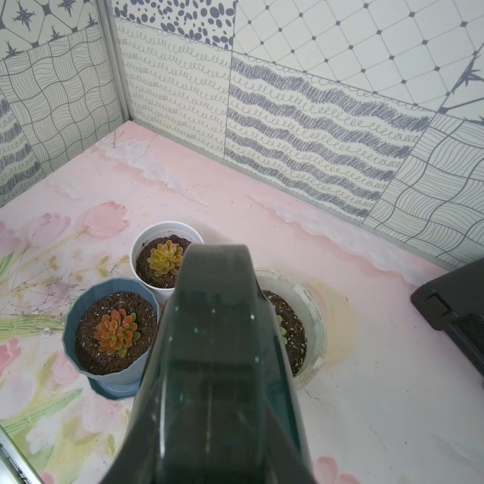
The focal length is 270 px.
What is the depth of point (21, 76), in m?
0.649
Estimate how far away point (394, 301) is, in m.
0.547
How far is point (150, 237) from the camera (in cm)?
50.2
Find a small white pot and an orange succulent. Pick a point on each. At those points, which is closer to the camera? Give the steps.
Small white pot: at (162, 229), depth ≈ 50.7 cm
Orange succulent: at (116, 335), depth ≈ 39.7 cm
Compare the depths: 39.7 < 50.7
Answer: orange succulent
